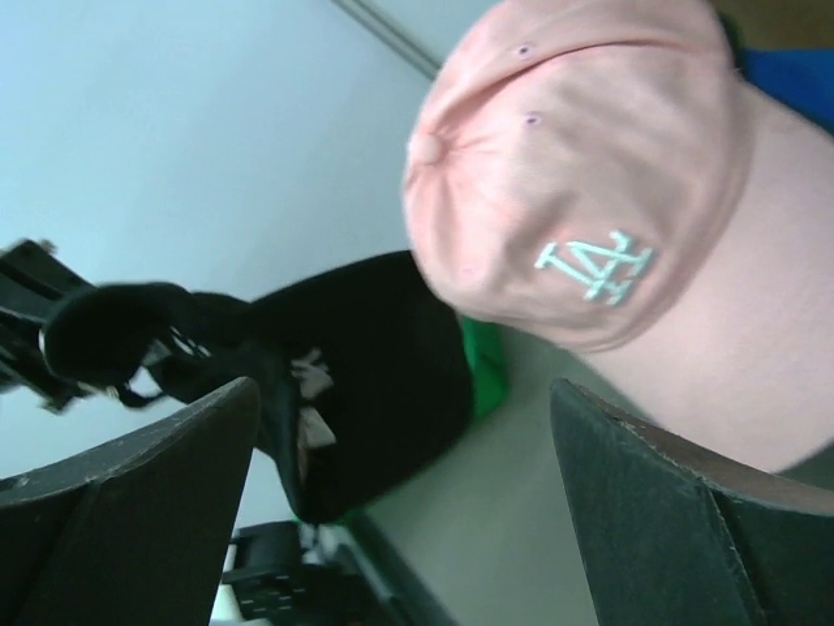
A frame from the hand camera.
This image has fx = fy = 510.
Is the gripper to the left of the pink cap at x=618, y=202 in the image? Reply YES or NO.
YES
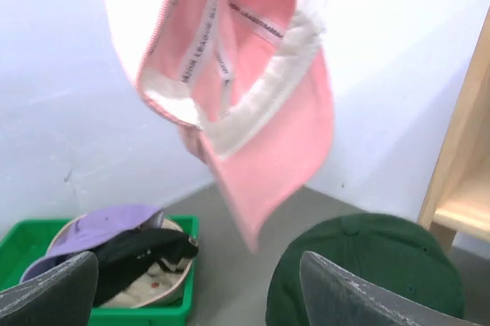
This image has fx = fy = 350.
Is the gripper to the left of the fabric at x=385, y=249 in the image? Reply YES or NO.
YES
